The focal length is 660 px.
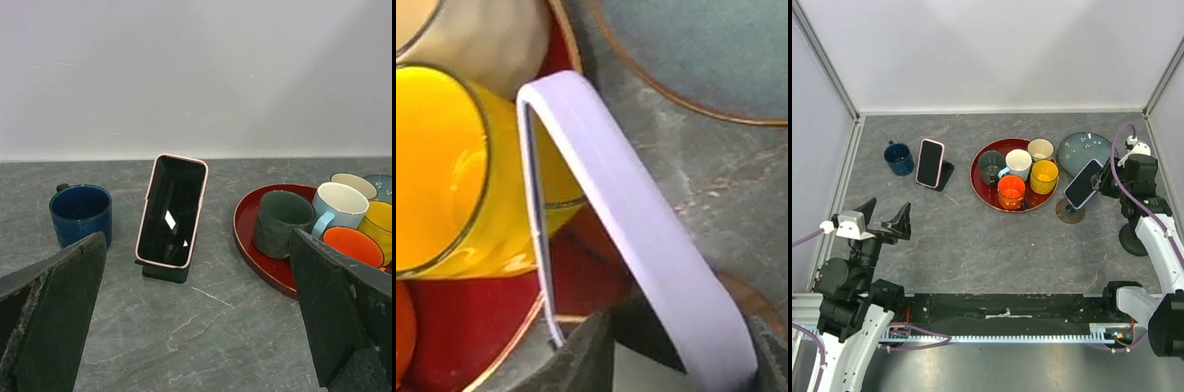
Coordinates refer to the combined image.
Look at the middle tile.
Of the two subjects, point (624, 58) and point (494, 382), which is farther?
point (494, 382)

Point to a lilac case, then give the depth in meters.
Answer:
[656, 255], 0.116 meters

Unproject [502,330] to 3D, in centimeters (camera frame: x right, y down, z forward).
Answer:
(-4.5, 7.0, 34.3)

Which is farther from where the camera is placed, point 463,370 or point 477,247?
point 463,370

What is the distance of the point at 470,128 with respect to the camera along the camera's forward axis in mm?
334

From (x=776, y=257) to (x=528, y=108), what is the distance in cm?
18.3

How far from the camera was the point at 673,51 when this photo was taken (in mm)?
311

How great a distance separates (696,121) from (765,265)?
0.078 meters

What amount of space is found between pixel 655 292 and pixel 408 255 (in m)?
0.208

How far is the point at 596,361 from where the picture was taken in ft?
0.383

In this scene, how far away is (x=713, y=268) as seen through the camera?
0.302m

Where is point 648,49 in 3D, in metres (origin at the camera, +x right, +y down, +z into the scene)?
(0.027, -0.069, 0.313)

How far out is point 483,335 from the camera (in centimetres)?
34.8

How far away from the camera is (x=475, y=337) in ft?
1.148

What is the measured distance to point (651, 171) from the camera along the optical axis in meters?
0.324

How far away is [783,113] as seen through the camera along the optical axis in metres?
0.274
